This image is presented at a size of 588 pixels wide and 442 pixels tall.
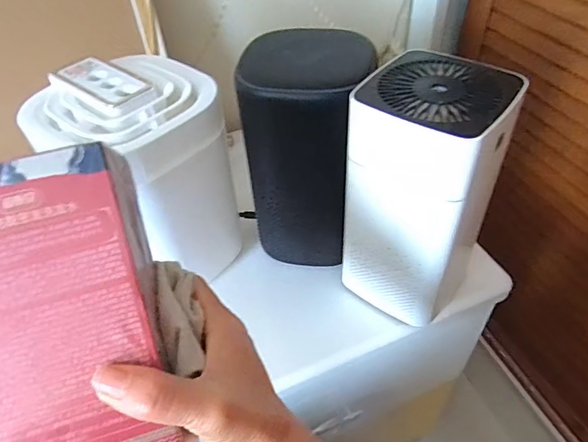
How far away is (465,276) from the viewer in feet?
1.45

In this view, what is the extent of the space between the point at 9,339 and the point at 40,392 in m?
0.03

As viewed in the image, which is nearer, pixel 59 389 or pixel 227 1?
pixel 59 389

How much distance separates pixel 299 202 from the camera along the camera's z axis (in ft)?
1.36

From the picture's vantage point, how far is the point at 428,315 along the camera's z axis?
40.9 cm

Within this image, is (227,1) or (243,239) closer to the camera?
(243,239)

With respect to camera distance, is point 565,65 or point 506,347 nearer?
point 565,65

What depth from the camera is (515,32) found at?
1.957 feet

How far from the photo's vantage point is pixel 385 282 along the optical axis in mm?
404

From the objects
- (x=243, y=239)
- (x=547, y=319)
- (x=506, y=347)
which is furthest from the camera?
(x=506, y=347)

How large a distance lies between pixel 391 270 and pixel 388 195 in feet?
0.26

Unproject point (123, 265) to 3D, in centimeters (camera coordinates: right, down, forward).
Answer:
(-8.2, 2.2, 21.4)

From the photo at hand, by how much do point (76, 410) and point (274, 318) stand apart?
0.899 feet

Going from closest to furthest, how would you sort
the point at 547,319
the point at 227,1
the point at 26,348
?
the point at 26,348
the point at 227,1
the point at 547,319

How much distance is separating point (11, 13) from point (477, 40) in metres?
0.61

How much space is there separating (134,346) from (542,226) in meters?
0.60

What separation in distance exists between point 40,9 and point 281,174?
37.3 centimetres

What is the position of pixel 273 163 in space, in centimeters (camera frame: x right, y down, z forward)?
(-1.9, -5.2, 39.8)

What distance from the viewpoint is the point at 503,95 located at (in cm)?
30.2

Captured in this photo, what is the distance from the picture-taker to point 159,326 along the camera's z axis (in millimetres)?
237

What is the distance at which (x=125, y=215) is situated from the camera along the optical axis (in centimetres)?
22.5

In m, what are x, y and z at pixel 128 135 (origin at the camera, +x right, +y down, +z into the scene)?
(-0.122, -0.063, 0.330)

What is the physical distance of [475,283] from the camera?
450 millimetres
